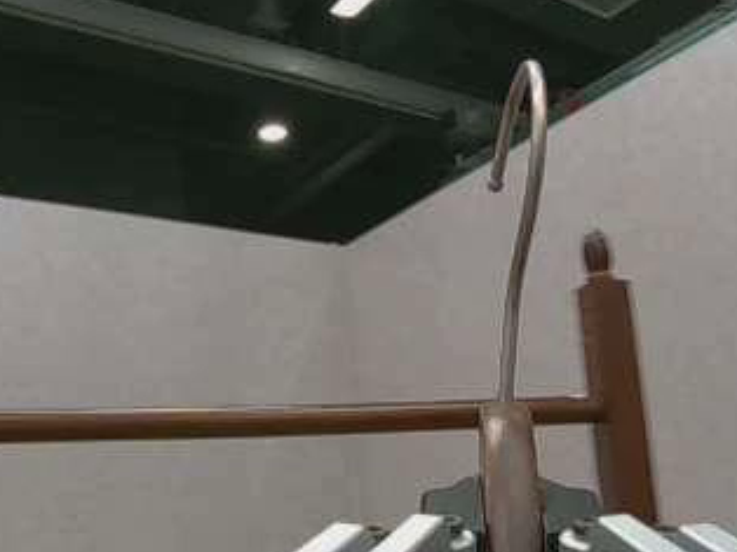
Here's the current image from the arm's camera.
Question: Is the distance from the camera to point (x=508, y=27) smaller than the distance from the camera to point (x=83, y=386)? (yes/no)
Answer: no

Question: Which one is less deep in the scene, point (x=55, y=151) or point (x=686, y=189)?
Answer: point (x=686, y=189)

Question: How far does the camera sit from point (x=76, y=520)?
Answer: 2.32 meters

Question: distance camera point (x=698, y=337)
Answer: 1.58 meters

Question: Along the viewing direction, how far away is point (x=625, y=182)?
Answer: 1.78 meters

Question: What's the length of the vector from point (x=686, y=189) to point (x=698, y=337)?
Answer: 0.28 meters

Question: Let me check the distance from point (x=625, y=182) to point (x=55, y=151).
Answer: 3.97 meters

